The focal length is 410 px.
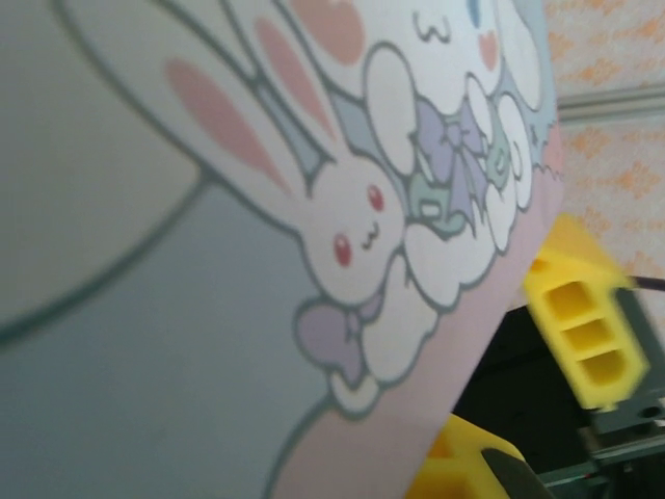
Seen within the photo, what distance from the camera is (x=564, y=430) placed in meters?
0.15

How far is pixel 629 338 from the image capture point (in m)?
0.11

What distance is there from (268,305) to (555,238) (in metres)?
0.10

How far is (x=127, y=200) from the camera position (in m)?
0.04

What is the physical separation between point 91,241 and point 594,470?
0.17 meters

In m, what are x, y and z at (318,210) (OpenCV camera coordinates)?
(-0.001, -0.005, 0.050)

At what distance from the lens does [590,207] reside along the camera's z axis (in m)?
0.64

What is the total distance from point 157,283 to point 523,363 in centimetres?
16.5

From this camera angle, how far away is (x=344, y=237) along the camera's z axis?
0.05 metres

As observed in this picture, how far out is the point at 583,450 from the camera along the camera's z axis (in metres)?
0.14

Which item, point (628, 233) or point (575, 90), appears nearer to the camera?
point (628, 233)

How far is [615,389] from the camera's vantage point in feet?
0.38

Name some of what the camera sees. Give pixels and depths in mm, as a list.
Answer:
- cartoon rabbit lid (343,208): 52 mm

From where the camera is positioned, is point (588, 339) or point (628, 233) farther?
point (628, 233)

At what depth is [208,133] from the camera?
4.1cm

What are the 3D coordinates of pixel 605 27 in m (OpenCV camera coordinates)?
(0.367, -0.294, 0.534)

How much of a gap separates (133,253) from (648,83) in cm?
81.0

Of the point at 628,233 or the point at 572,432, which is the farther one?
the point at 628,233
